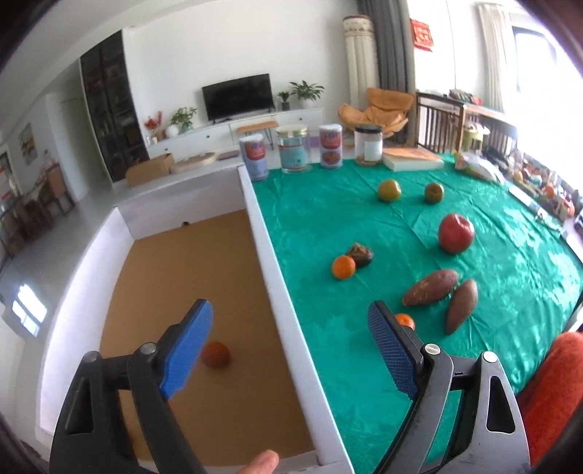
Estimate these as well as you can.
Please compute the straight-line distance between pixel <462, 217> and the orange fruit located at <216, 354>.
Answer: 16.1 in
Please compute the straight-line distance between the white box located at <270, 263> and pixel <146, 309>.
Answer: 9.1 in
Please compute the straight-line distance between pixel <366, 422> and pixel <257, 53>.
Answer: 125.7 in
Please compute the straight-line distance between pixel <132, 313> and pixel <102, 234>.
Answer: 6.3 in
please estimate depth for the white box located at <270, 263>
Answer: 8.1 in
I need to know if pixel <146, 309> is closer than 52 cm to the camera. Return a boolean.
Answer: true
